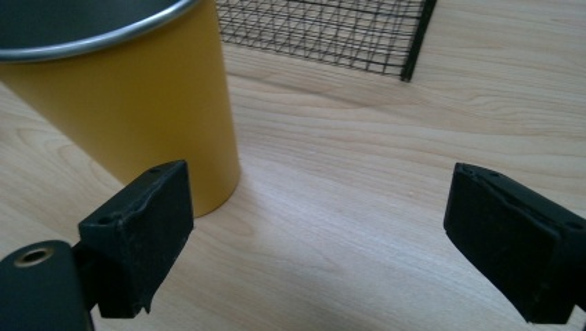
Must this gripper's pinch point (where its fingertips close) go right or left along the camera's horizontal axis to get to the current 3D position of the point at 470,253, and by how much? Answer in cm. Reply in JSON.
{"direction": "right", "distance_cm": 3.9}

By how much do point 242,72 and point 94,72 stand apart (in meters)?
0.178

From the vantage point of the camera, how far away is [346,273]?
14.6 cm

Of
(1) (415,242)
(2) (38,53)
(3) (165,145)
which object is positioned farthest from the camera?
(1) (415,242)

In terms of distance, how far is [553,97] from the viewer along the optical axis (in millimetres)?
212

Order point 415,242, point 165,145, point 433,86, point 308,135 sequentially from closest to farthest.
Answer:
point 165,145, point 415,242, point 308,135, point 433,86

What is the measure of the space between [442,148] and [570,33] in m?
0.187

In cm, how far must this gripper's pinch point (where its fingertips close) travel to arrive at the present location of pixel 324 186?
6.6

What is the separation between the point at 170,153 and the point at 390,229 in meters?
0.115

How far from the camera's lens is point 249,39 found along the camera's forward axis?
0.913ft

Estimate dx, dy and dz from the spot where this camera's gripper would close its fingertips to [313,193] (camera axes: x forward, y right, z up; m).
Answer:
(0.063, 0.003, -0.008)

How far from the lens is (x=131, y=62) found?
0.082m

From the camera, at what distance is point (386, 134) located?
0.199m

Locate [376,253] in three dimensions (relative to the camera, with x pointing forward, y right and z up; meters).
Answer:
(0.151, 0.043, -0.044)

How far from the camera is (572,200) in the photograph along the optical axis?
0.163 m

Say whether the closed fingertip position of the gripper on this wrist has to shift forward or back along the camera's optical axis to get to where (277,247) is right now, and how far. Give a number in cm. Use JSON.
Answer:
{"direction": "forward", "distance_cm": 4.4}

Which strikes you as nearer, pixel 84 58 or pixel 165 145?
pixel 84 58

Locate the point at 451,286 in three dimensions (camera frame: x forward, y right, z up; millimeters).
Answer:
(140, 75, -56)

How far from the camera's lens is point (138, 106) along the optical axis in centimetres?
9.5

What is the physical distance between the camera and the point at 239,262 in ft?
0.503

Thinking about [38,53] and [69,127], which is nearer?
[38,53]

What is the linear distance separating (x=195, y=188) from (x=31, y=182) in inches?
5.16

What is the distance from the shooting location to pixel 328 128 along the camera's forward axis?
205 millimetres

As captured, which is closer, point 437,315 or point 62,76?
point 62,76

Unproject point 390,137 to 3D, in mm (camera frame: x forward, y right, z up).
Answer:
(197, 65, 19)

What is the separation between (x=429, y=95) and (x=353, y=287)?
15.1cm

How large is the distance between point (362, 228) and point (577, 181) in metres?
0.128
